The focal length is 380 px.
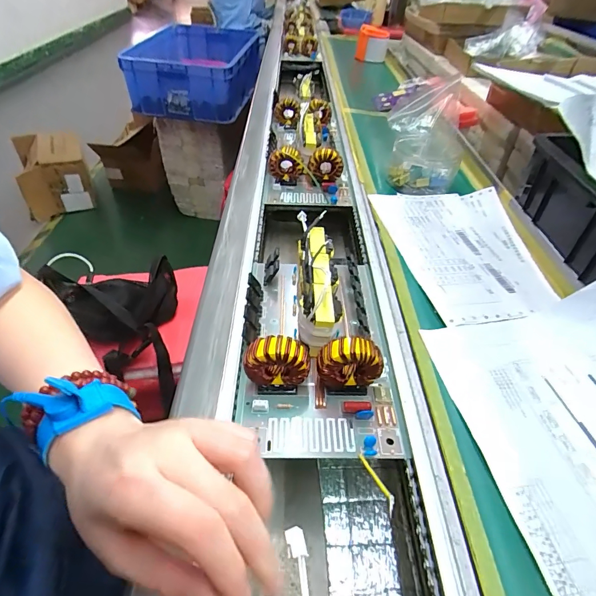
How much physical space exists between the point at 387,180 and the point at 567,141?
22.9 cm

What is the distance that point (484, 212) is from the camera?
51.2 centimetres

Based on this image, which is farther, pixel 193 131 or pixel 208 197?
pixel 208 197

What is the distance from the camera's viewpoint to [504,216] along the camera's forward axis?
494 millimetres

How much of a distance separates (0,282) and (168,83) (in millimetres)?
1368

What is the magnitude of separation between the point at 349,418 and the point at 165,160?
169.0 cm

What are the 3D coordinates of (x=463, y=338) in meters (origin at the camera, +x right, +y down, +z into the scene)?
(0.151, 0.037, 0.345)

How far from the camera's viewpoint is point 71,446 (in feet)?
0.678

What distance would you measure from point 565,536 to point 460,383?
11.2 centimetres

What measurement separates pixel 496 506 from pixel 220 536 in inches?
7.66

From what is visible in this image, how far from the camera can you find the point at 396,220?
0.488m

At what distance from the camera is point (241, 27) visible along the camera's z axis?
178.4 centimetres

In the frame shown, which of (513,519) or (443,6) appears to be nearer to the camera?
(513,519)

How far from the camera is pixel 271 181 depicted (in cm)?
56.9

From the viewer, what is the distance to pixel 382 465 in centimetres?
36.8

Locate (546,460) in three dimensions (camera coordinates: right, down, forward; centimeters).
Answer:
(17.8, 11.6, 27.0)

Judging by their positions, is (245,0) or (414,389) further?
(245,0)

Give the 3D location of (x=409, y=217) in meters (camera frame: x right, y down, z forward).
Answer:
(0.146, -0.106, 0.496)

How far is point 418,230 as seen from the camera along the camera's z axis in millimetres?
474

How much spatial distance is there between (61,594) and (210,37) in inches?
83.14

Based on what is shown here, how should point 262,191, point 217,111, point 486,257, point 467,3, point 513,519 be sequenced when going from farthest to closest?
point 217,111, point 467,3, point 262,191, point 486,257, point 513,519

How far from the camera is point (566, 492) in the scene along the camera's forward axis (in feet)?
0.841

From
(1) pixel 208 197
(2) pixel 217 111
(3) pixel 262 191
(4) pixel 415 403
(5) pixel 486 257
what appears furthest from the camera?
(1) pixel 208 197
